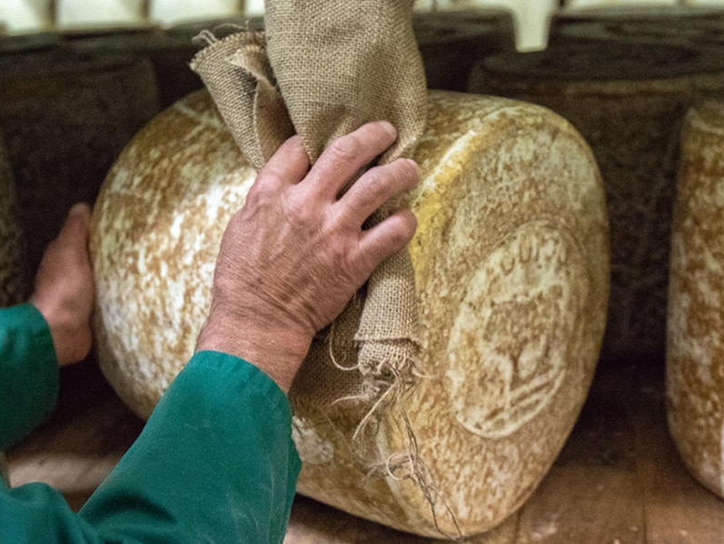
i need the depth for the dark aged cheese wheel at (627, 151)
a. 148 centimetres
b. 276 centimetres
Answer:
a
